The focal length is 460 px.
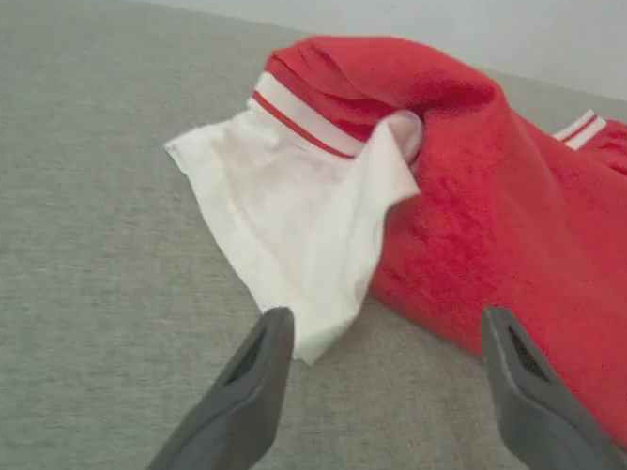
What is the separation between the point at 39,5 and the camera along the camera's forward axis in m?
0.34

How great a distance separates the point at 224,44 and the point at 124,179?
0.553 ft

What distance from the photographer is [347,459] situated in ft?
0.49

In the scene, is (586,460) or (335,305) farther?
(335,305)

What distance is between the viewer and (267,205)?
0.669 ft

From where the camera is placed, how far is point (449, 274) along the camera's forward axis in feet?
0.55

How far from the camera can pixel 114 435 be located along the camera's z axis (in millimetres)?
144

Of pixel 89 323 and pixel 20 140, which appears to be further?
pixel 20 140

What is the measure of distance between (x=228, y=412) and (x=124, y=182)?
15.9cm

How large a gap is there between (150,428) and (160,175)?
11.0 cm

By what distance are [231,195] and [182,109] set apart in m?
0.08

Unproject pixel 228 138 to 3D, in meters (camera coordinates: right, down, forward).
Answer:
(-0.038, -0.043, 0.222)

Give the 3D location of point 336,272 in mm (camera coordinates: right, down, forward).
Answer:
(8, 13, 158)

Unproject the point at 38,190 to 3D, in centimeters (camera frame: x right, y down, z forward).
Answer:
(-10.5, -1.7, 20.0)

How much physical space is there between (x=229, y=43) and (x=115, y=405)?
0.27 m

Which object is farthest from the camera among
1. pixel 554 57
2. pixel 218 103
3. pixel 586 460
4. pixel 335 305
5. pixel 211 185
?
pixel 554 57

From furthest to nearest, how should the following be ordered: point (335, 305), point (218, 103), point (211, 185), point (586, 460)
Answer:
point (218, 103)
point (211, 185)
point (335, 305)
point (586, 460)

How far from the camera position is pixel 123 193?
20.5cm

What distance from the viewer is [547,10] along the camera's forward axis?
1.850 ft

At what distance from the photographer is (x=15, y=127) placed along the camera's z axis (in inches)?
8.94

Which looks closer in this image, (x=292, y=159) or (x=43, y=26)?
(x=292, y=159)

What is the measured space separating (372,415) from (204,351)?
0.200 feet

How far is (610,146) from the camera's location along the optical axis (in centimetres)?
29.2
